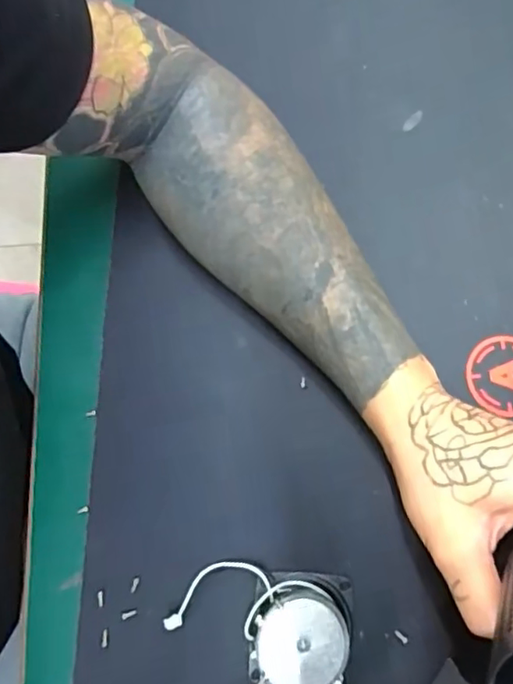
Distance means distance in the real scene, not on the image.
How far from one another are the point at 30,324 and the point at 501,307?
1.218ft

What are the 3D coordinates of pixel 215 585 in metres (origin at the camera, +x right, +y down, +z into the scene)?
(-0.020, 0.126, 0.317)

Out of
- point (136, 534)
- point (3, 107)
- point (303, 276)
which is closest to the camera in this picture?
point (3, 107)

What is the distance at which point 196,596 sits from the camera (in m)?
0.32

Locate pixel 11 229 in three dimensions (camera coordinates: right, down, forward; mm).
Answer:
(-485, -231, 1183)

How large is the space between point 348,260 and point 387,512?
5.52 inches

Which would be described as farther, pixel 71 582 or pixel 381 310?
pixel 71 582

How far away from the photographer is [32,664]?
0.33 metres

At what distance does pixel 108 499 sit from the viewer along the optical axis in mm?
332

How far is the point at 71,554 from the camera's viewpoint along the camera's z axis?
1.086 feet

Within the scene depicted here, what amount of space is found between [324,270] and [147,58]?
13.4 cm

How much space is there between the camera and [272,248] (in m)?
0.29

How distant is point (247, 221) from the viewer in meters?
0.29

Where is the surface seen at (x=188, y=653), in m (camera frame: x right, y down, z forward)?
(-0.033, 0.158, 0.316)

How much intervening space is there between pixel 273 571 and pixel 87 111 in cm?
25.0

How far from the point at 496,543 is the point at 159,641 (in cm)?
17.9

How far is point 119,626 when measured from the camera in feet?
1.04

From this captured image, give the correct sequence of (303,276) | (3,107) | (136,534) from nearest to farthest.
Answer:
(3,107) → (303,276) → (136,534)

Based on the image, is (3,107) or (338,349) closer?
(3,107)

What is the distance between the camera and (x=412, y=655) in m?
0.31

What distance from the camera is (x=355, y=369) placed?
0.29m

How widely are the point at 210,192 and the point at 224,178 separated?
1.0 centimetres

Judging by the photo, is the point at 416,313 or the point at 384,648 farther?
the point at 416,313
